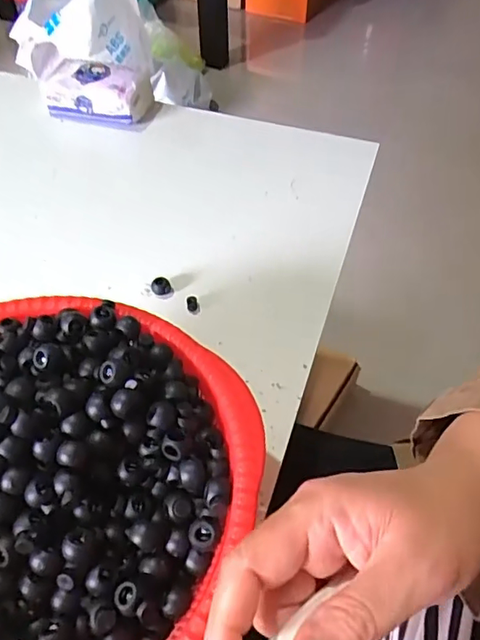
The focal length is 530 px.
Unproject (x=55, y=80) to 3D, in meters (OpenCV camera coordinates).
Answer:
(-0.209, -0.271, 0.601)

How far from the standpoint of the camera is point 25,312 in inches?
13.10

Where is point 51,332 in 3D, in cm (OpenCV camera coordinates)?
(-11.0, 0.7, 31.1)

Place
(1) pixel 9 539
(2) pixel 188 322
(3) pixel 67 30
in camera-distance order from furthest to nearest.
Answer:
1. (3) pixel 67 30
2. (2) pixel 188 322
3. (1) pixel 9 539

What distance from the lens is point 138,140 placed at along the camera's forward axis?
24.80 inches

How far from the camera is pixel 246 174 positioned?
2.174ft

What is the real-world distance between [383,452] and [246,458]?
21.5 centimetres

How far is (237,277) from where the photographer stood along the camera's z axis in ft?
1.499

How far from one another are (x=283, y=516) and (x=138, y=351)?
137 millimetres

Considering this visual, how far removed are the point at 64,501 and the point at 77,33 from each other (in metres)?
1.238

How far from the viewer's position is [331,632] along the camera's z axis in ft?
0.565

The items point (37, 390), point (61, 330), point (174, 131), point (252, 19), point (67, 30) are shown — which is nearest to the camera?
point (37, 390)

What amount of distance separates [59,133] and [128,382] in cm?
46.7

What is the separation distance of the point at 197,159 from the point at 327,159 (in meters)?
0.157

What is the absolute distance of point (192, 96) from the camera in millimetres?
1468

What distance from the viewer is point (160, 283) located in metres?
0.446

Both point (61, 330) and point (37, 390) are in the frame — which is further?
point (61, 330)

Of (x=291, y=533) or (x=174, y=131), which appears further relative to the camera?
(x=174, y=131)

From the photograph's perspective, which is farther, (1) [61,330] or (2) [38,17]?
(2) [38,17]

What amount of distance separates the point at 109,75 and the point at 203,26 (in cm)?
163.6

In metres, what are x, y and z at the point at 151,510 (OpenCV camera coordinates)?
(-0.045, 0.099, 0.278)

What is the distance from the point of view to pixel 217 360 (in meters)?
0.306

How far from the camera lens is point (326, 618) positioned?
0.176 metres
